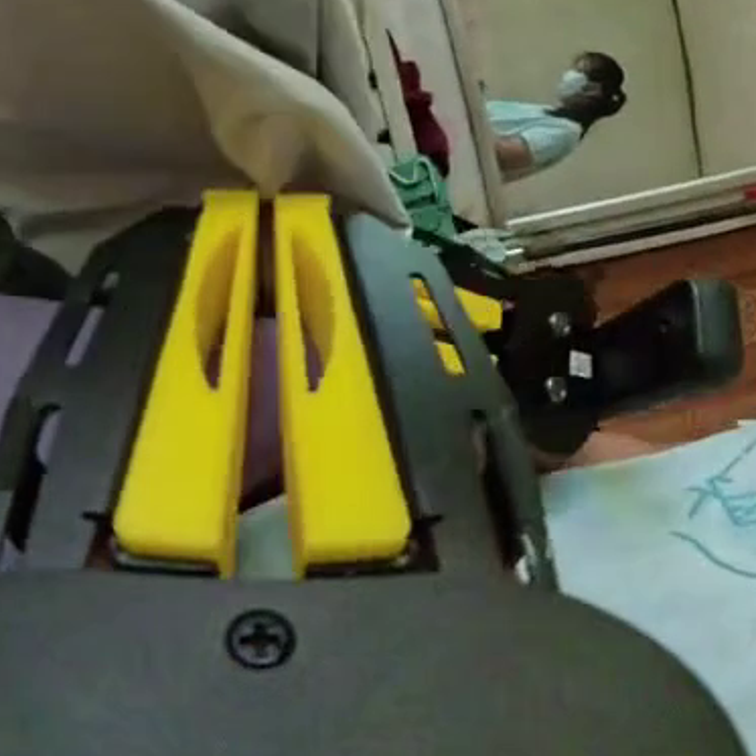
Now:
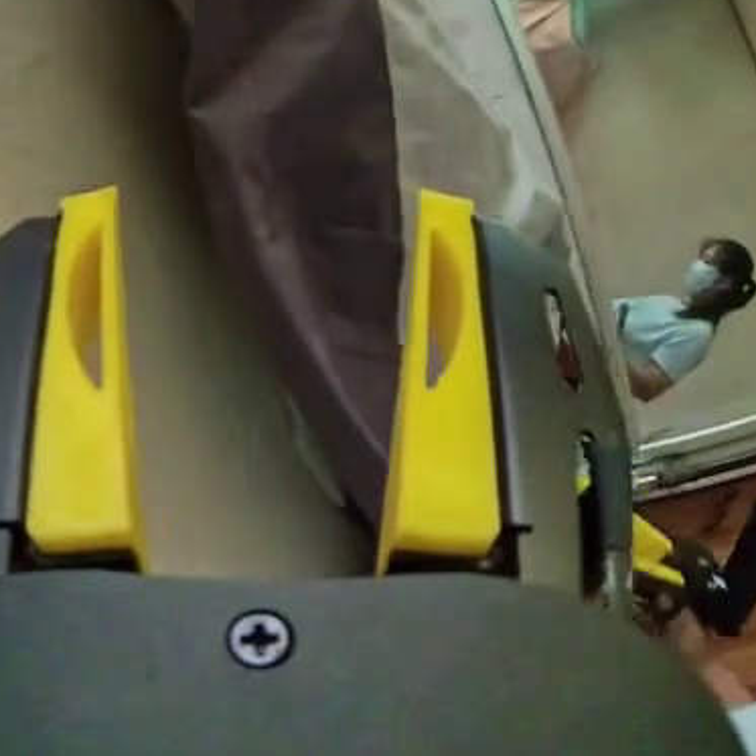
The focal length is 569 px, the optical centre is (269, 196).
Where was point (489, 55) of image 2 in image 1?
out of view
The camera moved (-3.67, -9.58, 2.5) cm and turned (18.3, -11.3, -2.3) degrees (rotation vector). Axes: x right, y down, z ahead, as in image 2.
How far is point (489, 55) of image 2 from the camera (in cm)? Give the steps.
In image 1: out of view, so can't triangulate
Depth ≈ 116.3 cm
